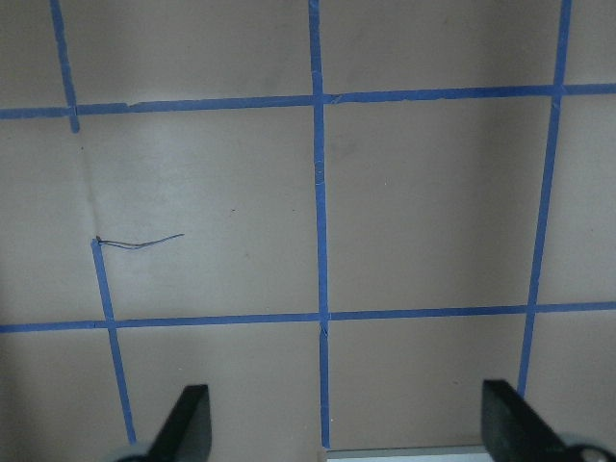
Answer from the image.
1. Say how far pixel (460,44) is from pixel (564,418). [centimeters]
Looks like 47.0 cm.
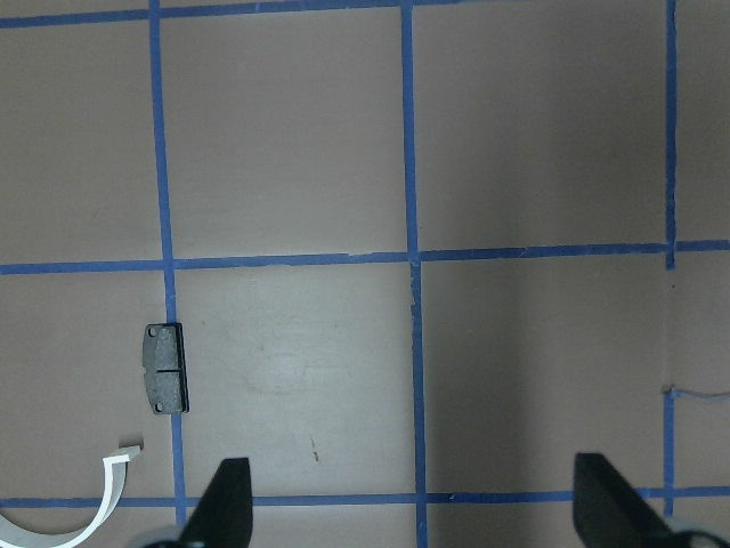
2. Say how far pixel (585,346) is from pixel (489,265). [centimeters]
Looks like 12.1 cm.
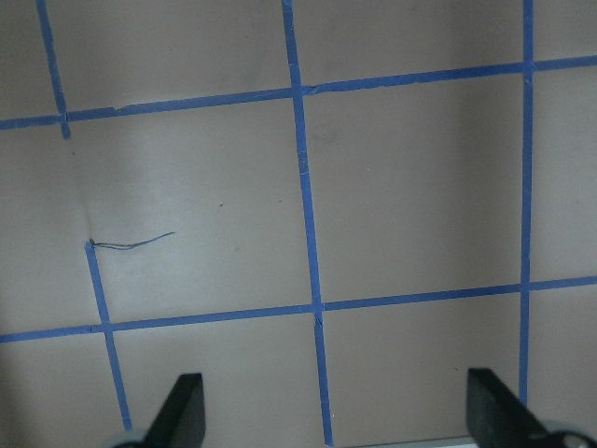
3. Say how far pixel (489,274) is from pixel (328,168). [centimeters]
Looks like 22.1 cm.
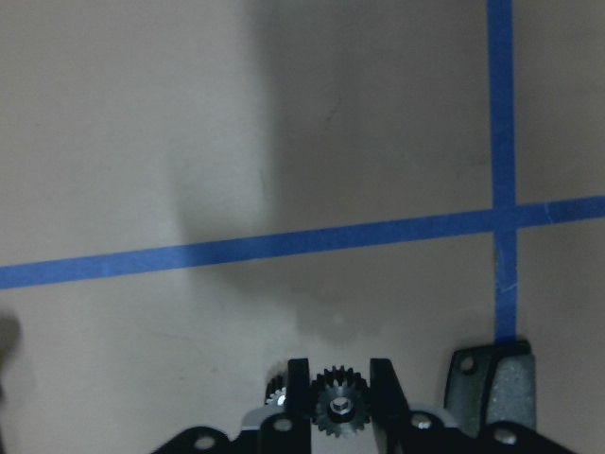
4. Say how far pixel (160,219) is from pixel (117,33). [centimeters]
Looks like 7.3 cm.
